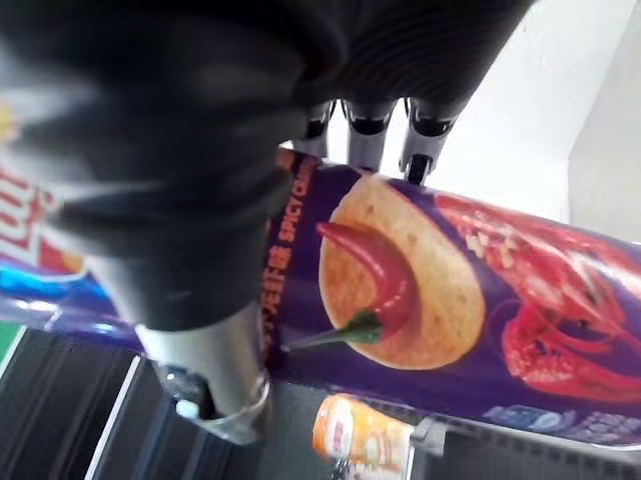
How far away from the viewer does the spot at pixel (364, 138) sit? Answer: It's roughly 0.121 meters from the lens.
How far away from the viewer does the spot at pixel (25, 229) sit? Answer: It's roughly 0.079 meters from the lens.
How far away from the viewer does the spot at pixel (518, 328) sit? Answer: It's roughly 0.091 meters from the lens.
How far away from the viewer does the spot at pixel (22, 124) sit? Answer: It's roughly 0.043 meters from the lens.
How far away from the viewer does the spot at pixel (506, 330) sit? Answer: It's roughly 0.090 meters from the lens.
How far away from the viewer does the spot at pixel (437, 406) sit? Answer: It's roughly 0.098 meters from the lens.
